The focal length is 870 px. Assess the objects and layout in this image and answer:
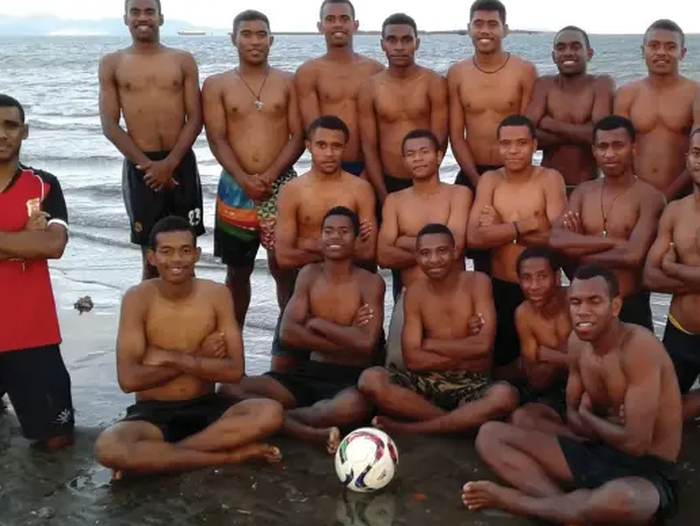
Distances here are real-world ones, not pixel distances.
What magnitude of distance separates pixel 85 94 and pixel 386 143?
97.4 ft

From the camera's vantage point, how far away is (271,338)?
7.58 m

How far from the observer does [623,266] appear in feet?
18.5

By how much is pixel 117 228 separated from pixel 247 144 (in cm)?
587

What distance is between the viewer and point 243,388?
5.55 meters

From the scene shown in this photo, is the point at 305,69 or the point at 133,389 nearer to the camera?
the point at 133,389

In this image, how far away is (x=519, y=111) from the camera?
6726 mm

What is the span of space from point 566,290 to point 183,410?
2461 mm

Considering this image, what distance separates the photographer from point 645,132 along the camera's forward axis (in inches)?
253

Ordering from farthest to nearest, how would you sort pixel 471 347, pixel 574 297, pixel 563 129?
pixel 563 129
pixel 471 347
pixel 574 297

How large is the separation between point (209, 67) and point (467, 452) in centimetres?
4773

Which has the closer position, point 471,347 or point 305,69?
point 471,347

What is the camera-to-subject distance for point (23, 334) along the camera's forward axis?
533cm

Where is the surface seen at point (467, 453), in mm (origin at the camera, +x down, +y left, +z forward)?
(1108, -686, 5036)

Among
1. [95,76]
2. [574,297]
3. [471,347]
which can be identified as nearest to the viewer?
[574,297]

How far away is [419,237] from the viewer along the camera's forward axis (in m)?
5.53

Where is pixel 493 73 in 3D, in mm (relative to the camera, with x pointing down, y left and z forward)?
(-1465, -1114, 6716)

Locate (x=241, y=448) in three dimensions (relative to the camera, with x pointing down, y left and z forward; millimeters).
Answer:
(1041, 608, 4924)

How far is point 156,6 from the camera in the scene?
683cm

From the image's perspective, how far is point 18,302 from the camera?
5.33 meters

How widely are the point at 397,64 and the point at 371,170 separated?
32.8 inches

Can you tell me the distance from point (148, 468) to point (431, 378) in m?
1.80

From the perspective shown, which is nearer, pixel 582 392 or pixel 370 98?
pixel 582 392
